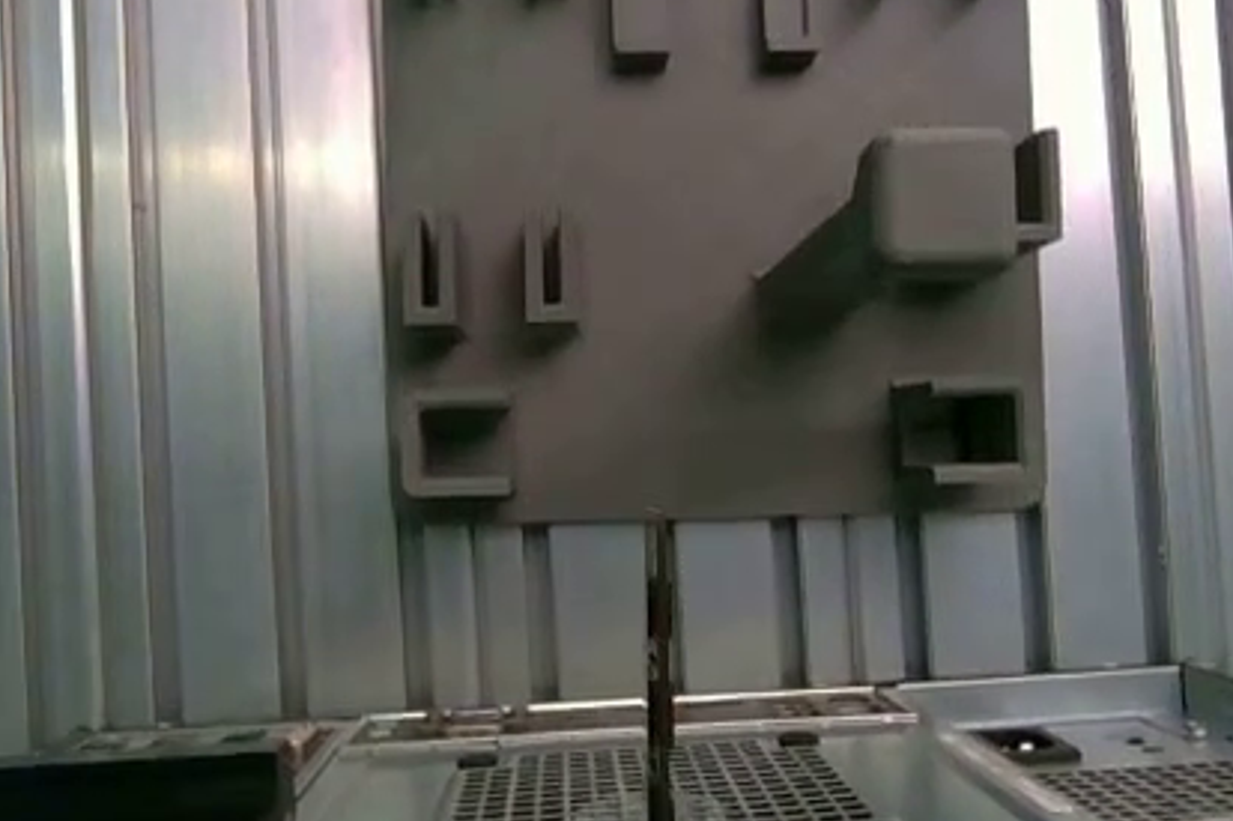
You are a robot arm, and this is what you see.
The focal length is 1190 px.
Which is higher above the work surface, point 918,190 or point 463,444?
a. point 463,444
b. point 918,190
b
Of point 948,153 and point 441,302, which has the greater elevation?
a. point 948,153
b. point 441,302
a
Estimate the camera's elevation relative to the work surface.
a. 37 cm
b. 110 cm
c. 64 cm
a
